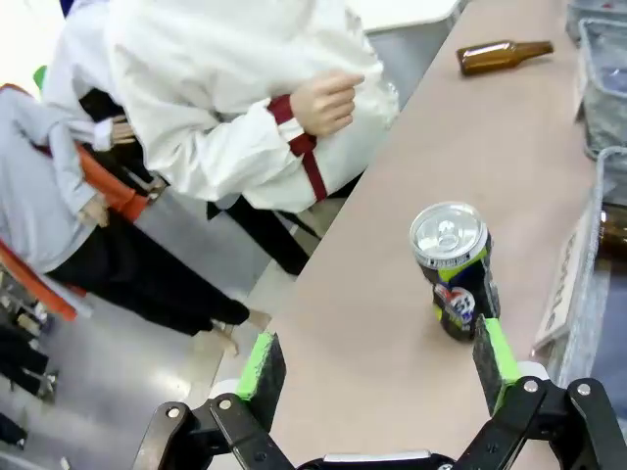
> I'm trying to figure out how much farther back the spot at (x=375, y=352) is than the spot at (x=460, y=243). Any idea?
roughly 115 mm
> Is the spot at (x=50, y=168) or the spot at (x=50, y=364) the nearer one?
the spot at (x=50, y=168)
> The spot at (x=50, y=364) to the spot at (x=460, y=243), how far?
roughly 3465 mm
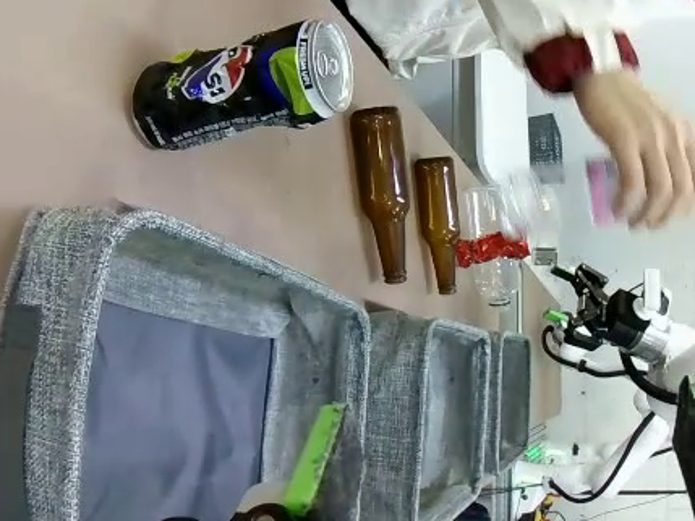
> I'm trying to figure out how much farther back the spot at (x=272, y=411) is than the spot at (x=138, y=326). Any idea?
roughly 117 mm
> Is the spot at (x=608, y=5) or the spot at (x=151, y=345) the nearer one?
the spot at (x=151, y=345)
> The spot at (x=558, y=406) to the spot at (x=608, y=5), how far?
roughly 2578 mm
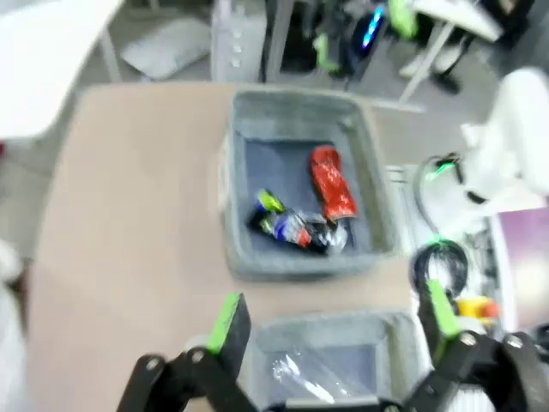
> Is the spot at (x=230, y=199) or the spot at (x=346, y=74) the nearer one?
the spot at (x=230, y=199)
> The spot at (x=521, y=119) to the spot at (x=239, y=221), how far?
roughly 499 mm
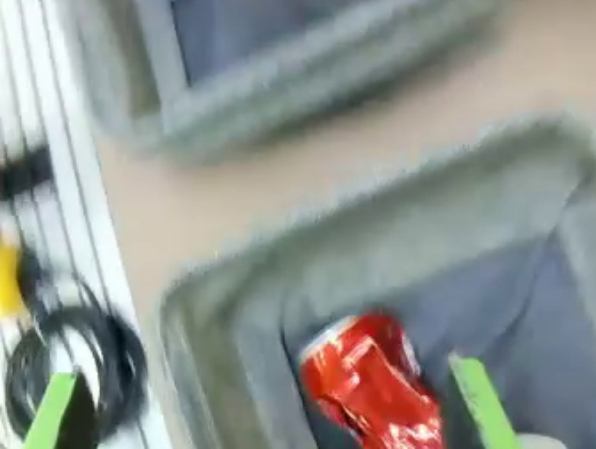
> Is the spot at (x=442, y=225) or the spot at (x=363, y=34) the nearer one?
the spot at (x=363, y=34)
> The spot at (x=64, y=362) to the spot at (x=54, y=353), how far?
roughly 15 mm
